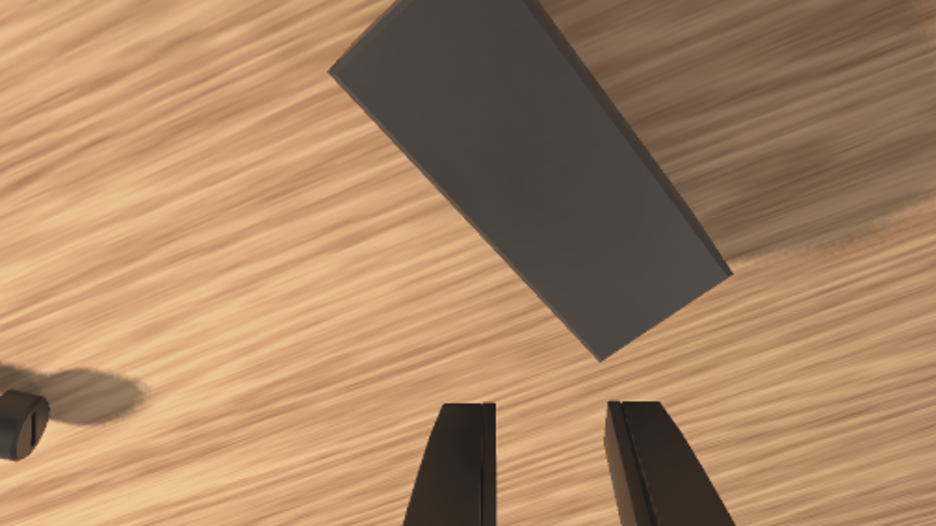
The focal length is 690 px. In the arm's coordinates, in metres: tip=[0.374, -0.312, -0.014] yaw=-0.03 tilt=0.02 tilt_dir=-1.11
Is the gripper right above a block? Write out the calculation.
Block: pixel (530, 147)
Where the gripper would land: (526, 237)
Gap right in the image ≈ -0.002 m
Gap up in the image ≈ 0.036 m
Image right, in the arm's axes = (cos(yaw), sin(yaw)) = (cos(-0.03), sin(-0.03)) = (1.000, -0.030)
Image up, in the arm's axes = (-sin(yaw), cos(yaw)) = (0.030, 1.000)
Move = gap right * image right + gap up * image up = -0.002 * (1.000, -0.030) + 0.036 * (0.030, 1.000) = (-0.001, 0.036) m
Target = tip + move = (0.374, -0.312) + (-0.001, 0.036) = (0.373, -0.276) m
Distance to move = sqrt((-0.001)^2 + 0.036^2) = 0.036 m
Lined up (within 0.02 m)? 0.036 >= 0.02, so no
